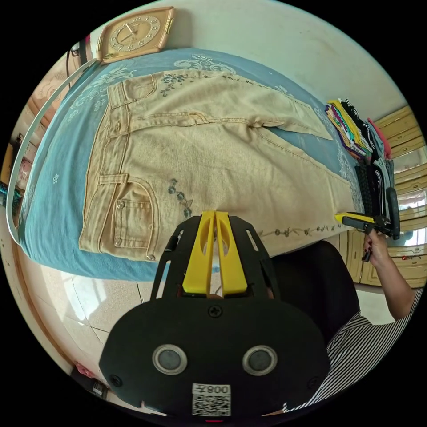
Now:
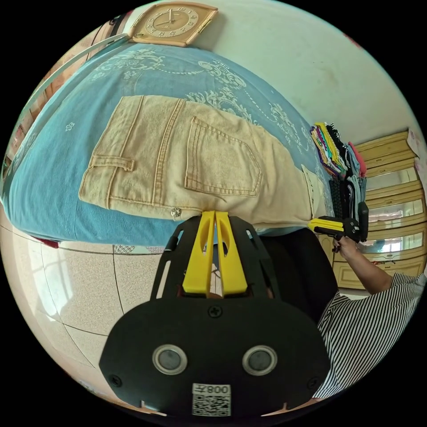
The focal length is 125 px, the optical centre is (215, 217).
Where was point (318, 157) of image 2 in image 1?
[339, 140]
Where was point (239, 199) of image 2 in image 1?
hidden
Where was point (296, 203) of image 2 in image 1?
[315, 209]
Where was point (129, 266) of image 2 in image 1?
hidden
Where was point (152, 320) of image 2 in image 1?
on the gripper
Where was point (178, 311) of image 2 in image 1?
on the gripper
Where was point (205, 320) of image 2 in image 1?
on the gripper
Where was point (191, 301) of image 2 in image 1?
on the gripper
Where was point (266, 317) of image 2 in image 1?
on the gripper
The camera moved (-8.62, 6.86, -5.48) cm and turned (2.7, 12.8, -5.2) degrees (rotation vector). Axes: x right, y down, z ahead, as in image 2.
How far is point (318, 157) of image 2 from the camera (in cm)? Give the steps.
In image 1: (339, 140)
Lens distortion: too large to triangulate
Depth ≈ 78.9 cm
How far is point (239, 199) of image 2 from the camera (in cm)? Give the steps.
In image 1: hidden, so can't triangulate
Depth ≈ 24.6 cm
